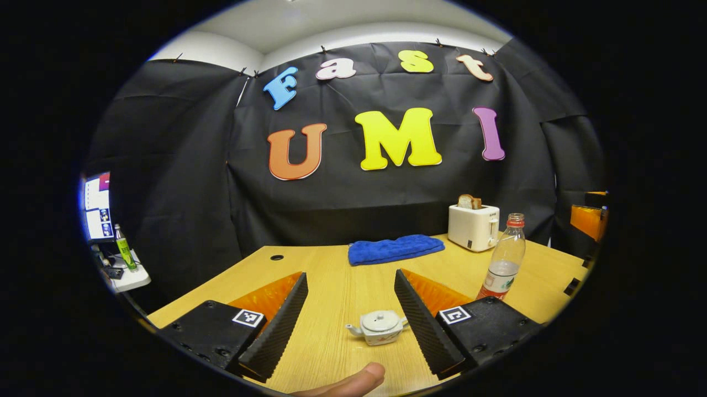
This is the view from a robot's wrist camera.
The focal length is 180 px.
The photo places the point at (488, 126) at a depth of 54 centimetres.
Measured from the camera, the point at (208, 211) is 61 centimetres away.
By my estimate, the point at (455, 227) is 56 centimetres from the camera.
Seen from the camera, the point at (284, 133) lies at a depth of 74 centimetres.
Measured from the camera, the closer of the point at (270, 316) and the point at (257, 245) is the point at (270, 316).
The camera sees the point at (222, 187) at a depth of 69 centimetres.
